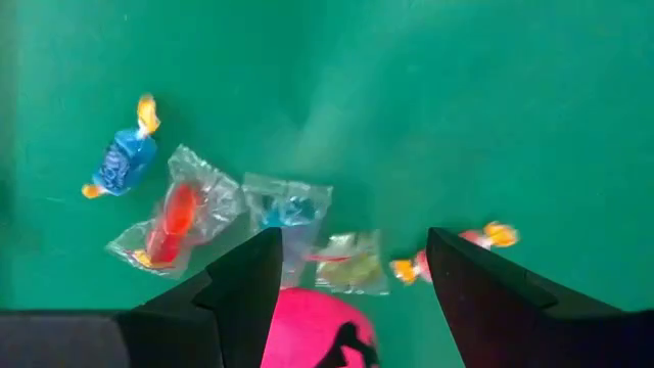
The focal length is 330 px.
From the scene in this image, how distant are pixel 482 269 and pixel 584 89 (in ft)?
0.299

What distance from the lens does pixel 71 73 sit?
0.413 feet

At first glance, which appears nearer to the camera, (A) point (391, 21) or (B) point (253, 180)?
(A) point (391, 21)

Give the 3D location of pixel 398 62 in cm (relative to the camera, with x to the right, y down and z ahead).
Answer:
(2.5, -4.4, 11.8)

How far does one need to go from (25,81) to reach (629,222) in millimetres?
268

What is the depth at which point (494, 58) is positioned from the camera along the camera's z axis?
0.378 feet

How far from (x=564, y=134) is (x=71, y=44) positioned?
191 mm

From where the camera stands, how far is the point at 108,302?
212mm

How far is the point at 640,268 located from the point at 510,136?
0.115 m

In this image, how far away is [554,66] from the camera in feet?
0.379

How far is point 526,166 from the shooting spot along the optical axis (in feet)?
0.456

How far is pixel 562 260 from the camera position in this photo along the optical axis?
0.556 feet

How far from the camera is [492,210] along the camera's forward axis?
153 mm

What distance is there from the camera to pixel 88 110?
135 mm

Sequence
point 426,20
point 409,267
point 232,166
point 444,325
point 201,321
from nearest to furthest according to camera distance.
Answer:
1. point 201,321
2. point 426,20
3. point 232,166
4. point 409,267
5. point 444,325

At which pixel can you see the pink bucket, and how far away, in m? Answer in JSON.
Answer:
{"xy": [311, 332], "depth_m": 0.165}

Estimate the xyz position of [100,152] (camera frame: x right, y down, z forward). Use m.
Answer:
(-0.102, -0.015, 0.147)
